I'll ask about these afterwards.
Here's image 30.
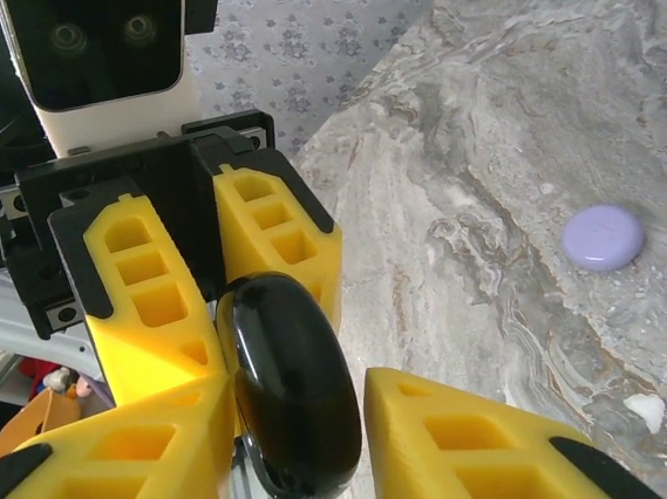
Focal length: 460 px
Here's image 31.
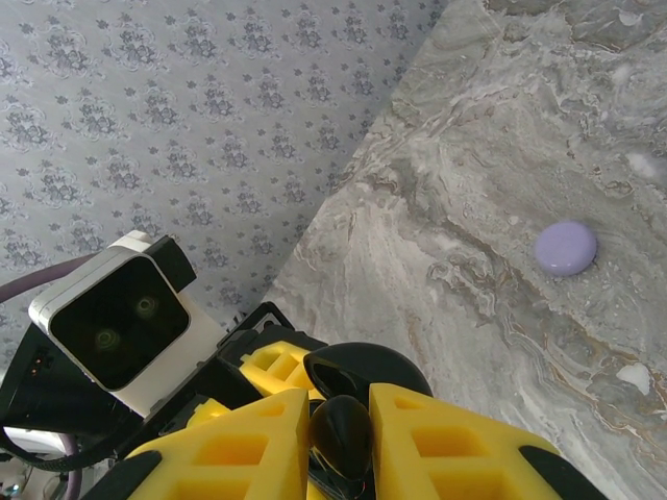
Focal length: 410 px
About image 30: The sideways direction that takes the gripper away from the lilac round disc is left.
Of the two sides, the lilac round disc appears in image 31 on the right.
